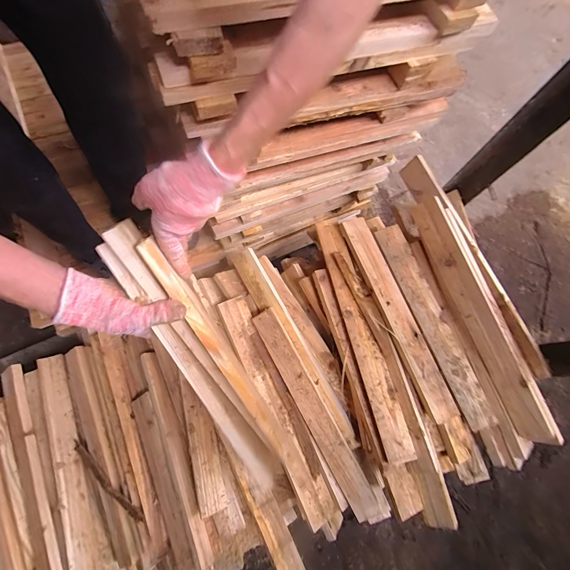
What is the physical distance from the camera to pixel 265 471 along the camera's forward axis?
52.5 centimetres

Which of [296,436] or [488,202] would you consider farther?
[488,202]

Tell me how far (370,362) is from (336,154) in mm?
435

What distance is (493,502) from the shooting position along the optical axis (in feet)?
3.46

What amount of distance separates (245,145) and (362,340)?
0.44 m

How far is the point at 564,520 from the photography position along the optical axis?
1021mm

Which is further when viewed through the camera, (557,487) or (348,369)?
(557,487)

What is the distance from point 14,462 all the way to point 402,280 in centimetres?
96.4

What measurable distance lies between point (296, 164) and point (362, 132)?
0.455ft

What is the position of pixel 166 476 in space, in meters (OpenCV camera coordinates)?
(-0.246, 0.398, 0.619)

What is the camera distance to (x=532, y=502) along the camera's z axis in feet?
3.47

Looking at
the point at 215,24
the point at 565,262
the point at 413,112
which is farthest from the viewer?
the point at 565,262

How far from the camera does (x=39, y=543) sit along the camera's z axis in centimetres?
65.9

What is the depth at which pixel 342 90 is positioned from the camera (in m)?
0.48

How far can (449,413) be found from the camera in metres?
0.57

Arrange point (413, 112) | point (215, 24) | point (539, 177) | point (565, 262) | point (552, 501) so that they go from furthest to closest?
1. point (539, 177)
2. point (565, 262)
3. point (552, 501)
4. point (413, 112)
5. point (215, 24)

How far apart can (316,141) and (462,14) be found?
0.26 meters

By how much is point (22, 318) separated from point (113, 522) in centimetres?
82.6

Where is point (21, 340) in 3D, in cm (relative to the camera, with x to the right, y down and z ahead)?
(-92.1, 19.4, 104.0)

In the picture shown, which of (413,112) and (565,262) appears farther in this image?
(565,262)

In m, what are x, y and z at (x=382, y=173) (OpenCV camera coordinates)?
(0.262, -0.301, 0.806)

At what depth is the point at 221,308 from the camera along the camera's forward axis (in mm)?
655

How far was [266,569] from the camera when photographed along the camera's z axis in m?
0.94
